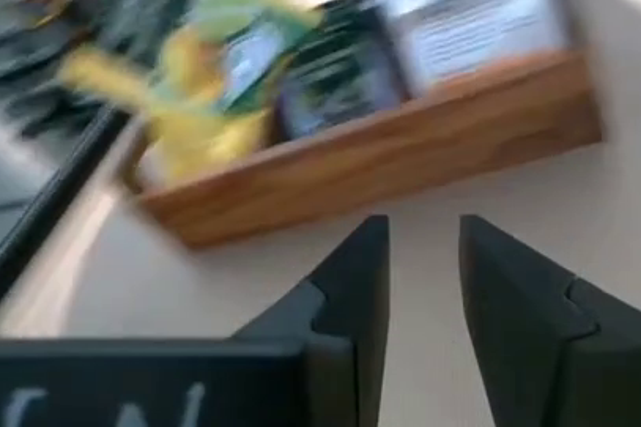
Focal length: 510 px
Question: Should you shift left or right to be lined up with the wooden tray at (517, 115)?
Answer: Right.

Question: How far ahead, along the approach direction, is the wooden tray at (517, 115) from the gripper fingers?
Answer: 11.1 cm.

